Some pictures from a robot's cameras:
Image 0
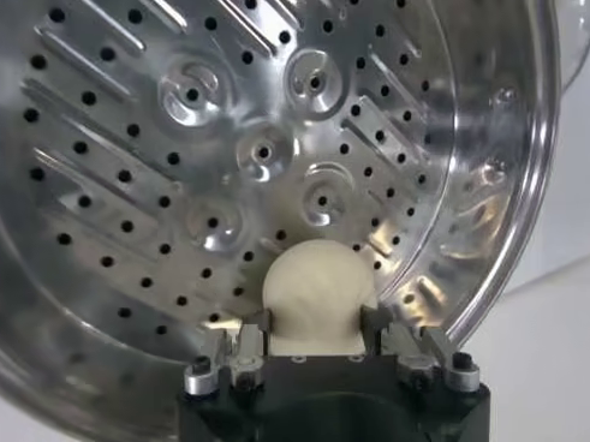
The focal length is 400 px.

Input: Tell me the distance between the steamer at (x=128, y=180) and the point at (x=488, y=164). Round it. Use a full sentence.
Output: Measured in 3D, the distance from the steamer at (x=128, y=180) to the point at (x=488, y=164) is 0.22 meters.
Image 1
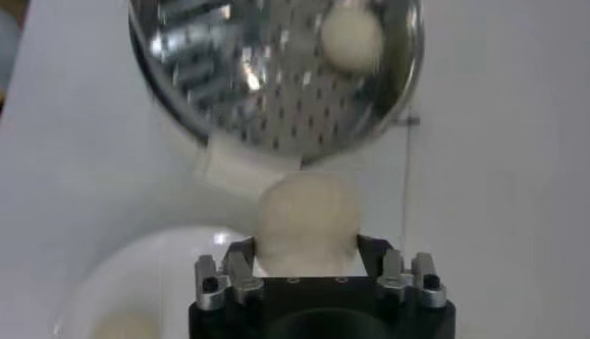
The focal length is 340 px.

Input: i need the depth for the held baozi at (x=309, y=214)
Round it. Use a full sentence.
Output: The distance between the lens and the held baozi at (x=309, y=214) is 0.23 meters.
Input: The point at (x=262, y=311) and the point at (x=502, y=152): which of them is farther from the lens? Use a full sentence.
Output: Comparing the point at (x=262, y=311) with the point at (x=502, y=152), the object at greater depth is the point at (x=502, y=152).
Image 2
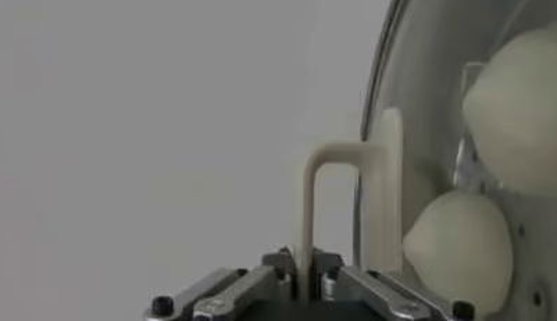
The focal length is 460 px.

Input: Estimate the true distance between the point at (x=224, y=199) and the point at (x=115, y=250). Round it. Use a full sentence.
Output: The segment joining the point at (x=224, y=199) and the point at (x=115, y=250) has a length of 0.12 meters.
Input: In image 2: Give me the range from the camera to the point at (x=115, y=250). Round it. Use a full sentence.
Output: Looking through the camera, the point at (x=115, y=250) is about 0.46 meters away.
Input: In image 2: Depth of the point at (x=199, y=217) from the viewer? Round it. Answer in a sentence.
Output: The distance between the camera and the point at (x=199, y=217) comes out to 0.47 meters.
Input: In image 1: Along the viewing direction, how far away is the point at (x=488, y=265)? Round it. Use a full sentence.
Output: Seen from the camera, the point at (x=488, y=265) lies at a depth of 0.63 meters.
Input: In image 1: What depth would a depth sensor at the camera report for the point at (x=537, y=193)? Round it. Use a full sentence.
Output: Seen from the camera, the point at (x=537, y=193) lies at a depth of 0.69 meters.
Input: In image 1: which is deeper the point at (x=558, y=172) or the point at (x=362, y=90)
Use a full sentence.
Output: Depth comparison of the point at (x=558, y=172) and the point at (x=362, y=90): the farther is the point at (x=558, y=172).
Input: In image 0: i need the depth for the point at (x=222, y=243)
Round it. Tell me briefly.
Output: The point at (x=222, y=243) sits 0.24 meters from the camera.
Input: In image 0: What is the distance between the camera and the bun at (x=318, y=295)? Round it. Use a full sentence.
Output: The distance from the camera to the bun at (x=318, y=295) is 0.23 meters.
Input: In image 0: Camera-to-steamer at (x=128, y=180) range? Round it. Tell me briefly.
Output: The camera depth at the steamer at (x=128, y=180) is 0.21 meters.
